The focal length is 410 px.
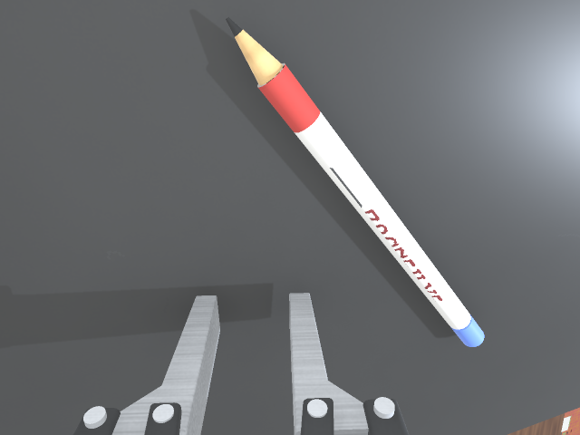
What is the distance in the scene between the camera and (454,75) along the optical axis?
117mm

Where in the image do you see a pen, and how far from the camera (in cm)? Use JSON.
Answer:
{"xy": [352, 181], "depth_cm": 11.6}

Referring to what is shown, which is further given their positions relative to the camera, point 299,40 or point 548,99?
point 548,99

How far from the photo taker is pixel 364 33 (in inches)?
4.20

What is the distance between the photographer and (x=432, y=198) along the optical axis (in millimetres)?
135

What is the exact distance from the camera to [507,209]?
143 mm

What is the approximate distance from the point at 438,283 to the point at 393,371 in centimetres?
5.3

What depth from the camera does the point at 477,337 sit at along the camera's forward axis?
159 millimetres

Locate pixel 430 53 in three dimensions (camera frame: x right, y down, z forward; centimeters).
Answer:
(3.9, -4.5, 11.2)

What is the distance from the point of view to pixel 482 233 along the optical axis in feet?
0.480

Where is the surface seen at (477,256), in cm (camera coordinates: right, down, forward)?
(6.9, 1.4, 15.1)

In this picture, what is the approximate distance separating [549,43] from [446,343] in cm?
11.7

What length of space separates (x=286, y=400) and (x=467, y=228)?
3.89 inches

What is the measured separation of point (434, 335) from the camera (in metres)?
0.167

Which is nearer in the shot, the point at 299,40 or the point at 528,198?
the point at 299,40

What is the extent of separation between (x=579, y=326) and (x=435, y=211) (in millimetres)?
106

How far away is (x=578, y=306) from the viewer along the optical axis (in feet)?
0.578

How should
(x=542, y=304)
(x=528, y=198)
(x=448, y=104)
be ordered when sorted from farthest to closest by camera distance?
(x=542, y=304)
(x=528, y=198)
(x=448, y=104)
